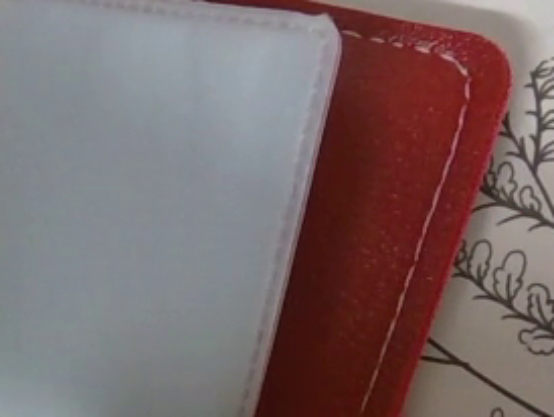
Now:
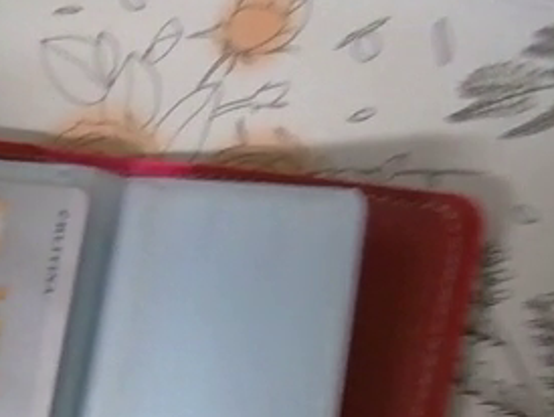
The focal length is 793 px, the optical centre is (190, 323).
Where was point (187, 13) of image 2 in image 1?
out of view
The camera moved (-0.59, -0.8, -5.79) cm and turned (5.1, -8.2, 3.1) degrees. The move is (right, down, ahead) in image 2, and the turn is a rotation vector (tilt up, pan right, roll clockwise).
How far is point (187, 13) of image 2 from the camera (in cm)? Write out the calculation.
In image 1: out of view, so can't triangulate
Depth: about 17.3 cm
